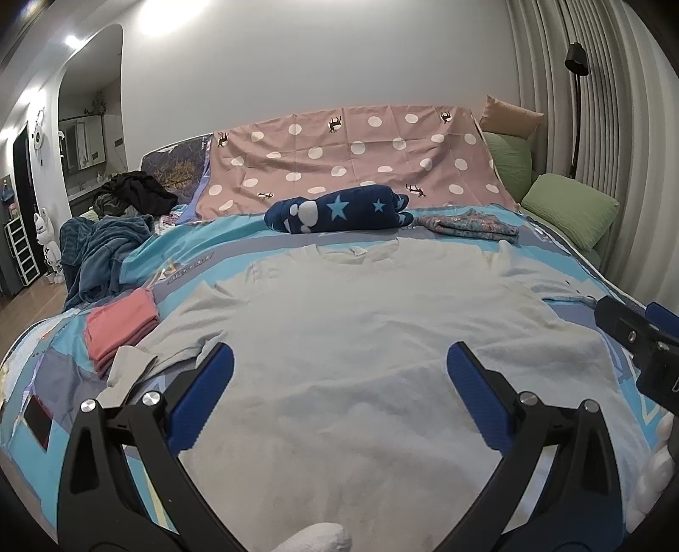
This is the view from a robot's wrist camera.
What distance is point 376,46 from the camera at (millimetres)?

1073

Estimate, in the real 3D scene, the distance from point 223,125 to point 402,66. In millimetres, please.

1086

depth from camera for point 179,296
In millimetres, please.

489

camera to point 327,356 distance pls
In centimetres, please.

25.8

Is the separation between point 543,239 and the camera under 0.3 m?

No.

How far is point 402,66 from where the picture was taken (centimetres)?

112.3

